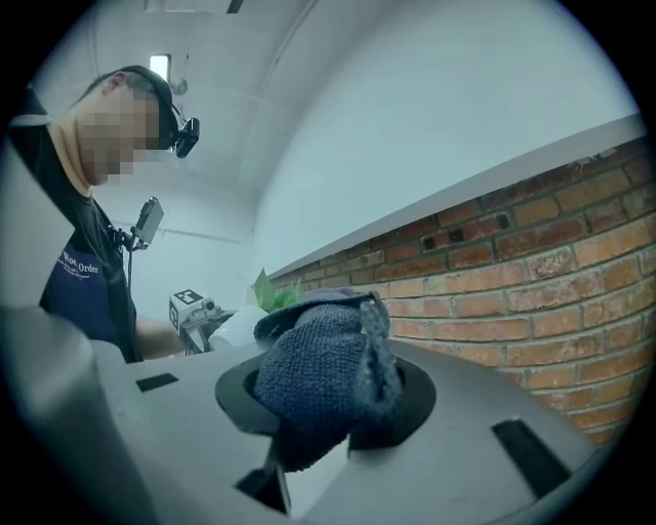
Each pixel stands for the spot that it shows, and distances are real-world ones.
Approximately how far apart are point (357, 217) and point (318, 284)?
502 mm

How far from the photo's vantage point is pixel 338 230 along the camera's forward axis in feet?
1.71

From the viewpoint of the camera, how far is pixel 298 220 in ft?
2.71

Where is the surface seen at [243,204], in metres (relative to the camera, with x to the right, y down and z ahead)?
(-1.486, -1.001, 2.524)

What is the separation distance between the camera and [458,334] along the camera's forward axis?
0.29 m

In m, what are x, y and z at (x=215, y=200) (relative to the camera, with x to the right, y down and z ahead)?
(-1.905, -1.031, 2.263)

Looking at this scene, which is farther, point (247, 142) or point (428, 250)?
point (247, 142)

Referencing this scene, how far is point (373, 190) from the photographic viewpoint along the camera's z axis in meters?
0.41

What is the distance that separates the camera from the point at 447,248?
35.3 centimetres

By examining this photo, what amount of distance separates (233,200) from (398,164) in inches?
114.07

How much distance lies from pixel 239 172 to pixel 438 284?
9.722 feet

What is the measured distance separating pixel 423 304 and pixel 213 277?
2.64 metres

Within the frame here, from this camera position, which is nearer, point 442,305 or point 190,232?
point 442,305

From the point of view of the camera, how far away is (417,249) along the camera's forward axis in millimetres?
427

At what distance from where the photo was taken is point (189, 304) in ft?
0.83

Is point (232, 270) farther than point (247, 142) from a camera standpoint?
Yes

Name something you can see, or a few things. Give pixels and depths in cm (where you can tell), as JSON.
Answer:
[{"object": "bunched cloth", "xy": [328, 374]}, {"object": "pot", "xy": [234, 326], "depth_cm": 22.8}]

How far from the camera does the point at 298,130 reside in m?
1.17
